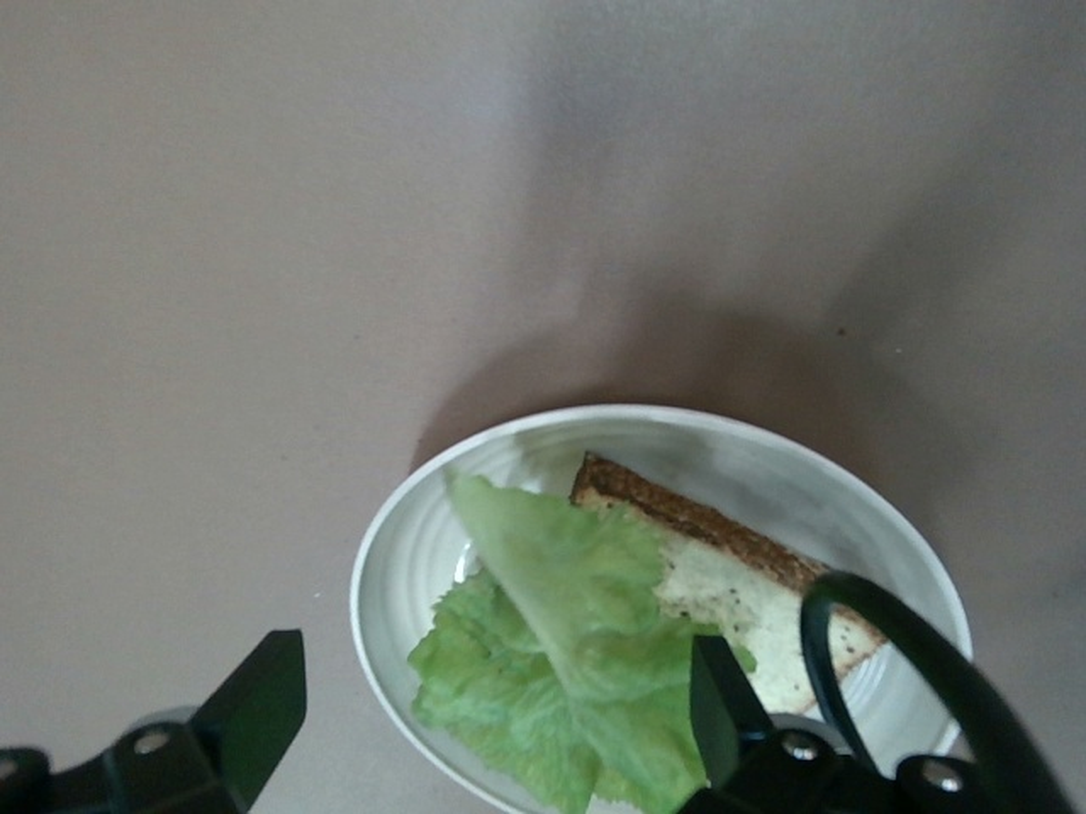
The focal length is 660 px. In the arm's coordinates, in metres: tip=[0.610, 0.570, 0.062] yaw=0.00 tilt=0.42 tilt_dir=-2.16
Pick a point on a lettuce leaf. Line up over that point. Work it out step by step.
Lettuce leaf: pixel (559, 653)
Spot straight below the gripper: (517, 611)
Offset right in the image ~ 0.013 m
Offset up in the image ~ -0.006 m
Image right, in the arm's axes = (cos(yaw), sin(yaw)) = (cos(0.00), sin(0.00)) = (1.000, 0.000)
Image up, in the arm's axes = (-sin(yaw), cos(yaw)) = (0.000, 1.000)
Move = offset right * image right + offset up * image up = 0.013 * (1.000, 0.000) + (-0.006) * (0.000, 1.000) = (0.013, -0.006) m
Goal = tip + move = (0.610, 0.570) + (0.013, -0.006) = (0.623, 0.564) m
Length of the move = sqrt(0.013**2 + (-0.006)**2) = 0.014 m
Already lined up (within 0.02 m)? 0.014 < 0.02, so yes
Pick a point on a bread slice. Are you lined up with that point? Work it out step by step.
Bread slice: pixel (747, 568)
Spot straight below the gripper: (517, 611)
Offset right in the image ~ 0.062 m
Offset up in the image ~ -0.007 m (as if seen from straight overhead; perspective puts the point's pixel above the landing spot)
Image right, in the arm's axes = (cos(yaw), sin(yaw)) = (cos(0.00), sin(0.00)) = (1.000, 0.000)
Image up, in the arm's axes = (-sin(yaw), cos(yaw)) = (0.000, 1.000)
Move = offset right * image right + offset up * image up = 0.062 * (1.000, 0.000) + (-0.007) * (0.000, 1.000) = (0.062, -0.007) m
Goal = tip + move = (0.610, 0.570) + (0.062, -0.007) = (0.672, 0.563) m
Length of the move = sqrt(0.062**2 + (-0.007)**2) = 0.062 m
Lined up (within 0.02 m)? 0.062 >= 0.02, so no
